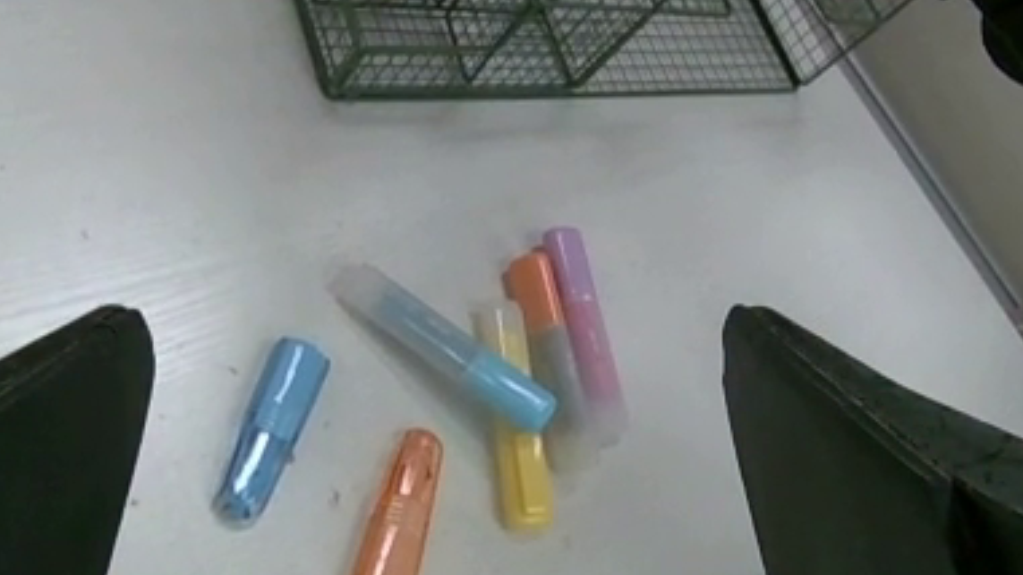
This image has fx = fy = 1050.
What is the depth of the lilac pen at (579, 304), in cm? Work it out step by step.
Actual span ≈ 11.6 cm
Edge pixels: (559, 230), (617, 437)
Span in the image = √((617 − 559)² + (437 − 230)²) = 215 px
Depth = focal length × actual span / span in the image = 1050 × 11.6 / 215 = 56.7 cm
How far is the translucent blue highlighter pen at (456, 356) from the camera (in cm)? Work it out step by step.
Actual span ≈ 12.6 cm
Edge pixels: (338, 272), (548, 421)
Span in the image = √((548 − 338)² + (421 − 272)²) = 257 px
Depth = focal length × actual span / span in the image = 1050 × 12.6 / 257 = 51.5 cm
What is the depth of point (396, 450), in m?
0.49
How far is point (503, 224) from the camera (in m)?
0.59
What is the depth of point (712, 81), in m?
0.75
